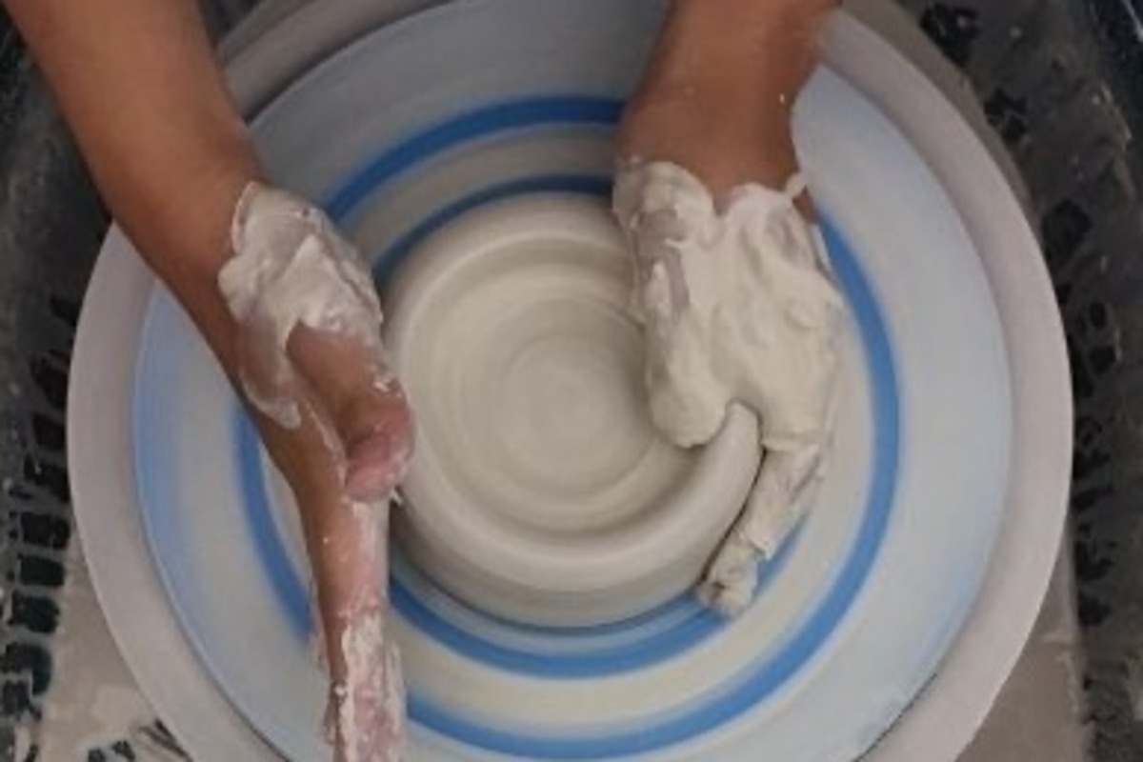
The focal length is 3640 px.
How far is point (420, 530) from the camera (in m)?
1.338
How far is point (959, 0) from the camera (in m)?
1.550
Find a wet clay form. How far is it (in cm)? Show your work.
Pixel: (548, 425)
Opposite edges: (472, 212), (619, 617)
Apparent span = √((619 − 472)² + (617 − 212)²) = 431 px
Actual span ≈ 16.0 cm
Depth = focal length × actual span ÷ apparent span = 3640 × 16.0 ÷ 431 = 135.1 cm
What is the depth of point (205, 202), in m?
1.280
